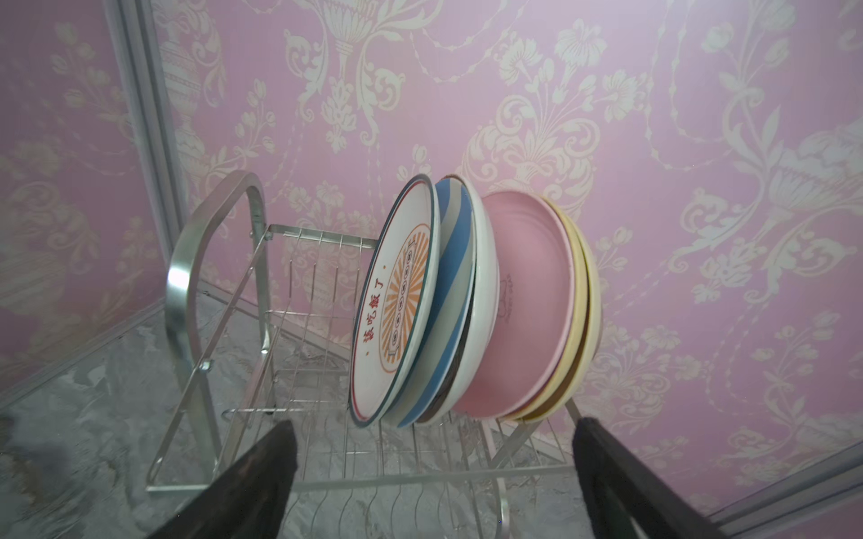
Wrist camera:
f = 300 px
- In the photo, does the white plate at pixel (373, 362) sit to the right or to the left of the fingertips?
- Left
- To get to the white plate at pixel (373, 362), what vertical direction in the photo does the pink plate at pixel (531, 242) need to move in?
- Down
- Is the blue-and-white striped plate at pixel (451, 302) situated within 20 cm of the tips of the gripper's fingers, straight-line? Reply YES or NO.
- YES
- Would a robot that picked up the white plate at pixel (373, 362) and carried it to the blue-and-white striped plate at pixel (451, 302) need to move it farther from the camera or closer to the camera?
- Closer
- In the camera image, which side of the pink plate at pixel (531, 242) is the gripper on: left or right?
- Left
